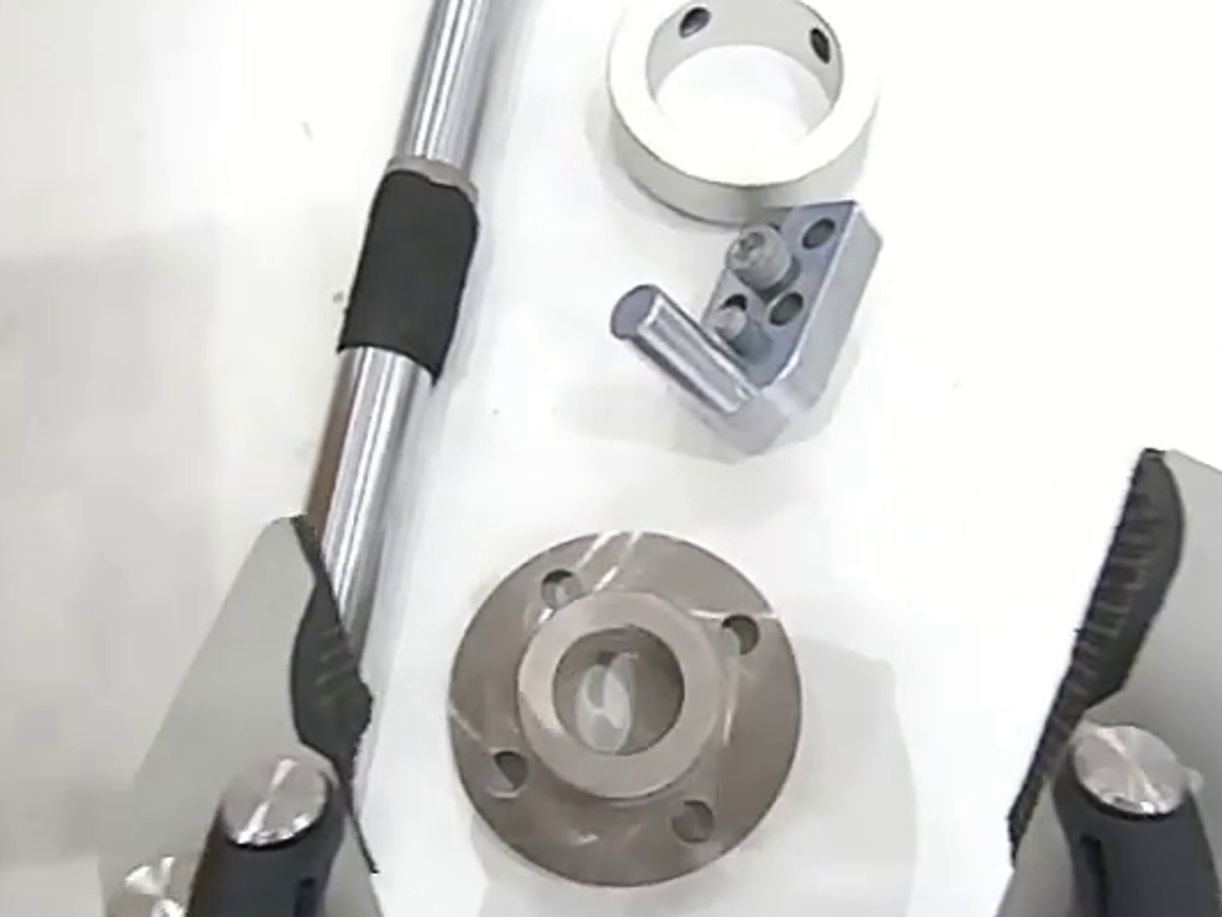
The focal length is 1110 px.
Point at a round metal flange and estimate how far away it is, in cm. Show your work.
Position in the image: (625, 699)
Endpoints: (625, 532), (625, 885)
Size in pixels = 885 − 532 = 353 px
Physical size ≈ 5.5 cm
Distance = focal length × physical size ÷ size in pixels = 1110 × 5.5 ÷ 353 = 17.3 cm
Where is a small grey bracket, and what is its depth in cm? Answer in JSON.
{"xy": [759, 352], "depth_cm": 18.2}
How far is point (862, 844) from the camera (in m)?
0.174
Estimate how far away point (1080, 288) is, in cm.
20.3
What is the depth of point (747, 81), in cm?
21.5
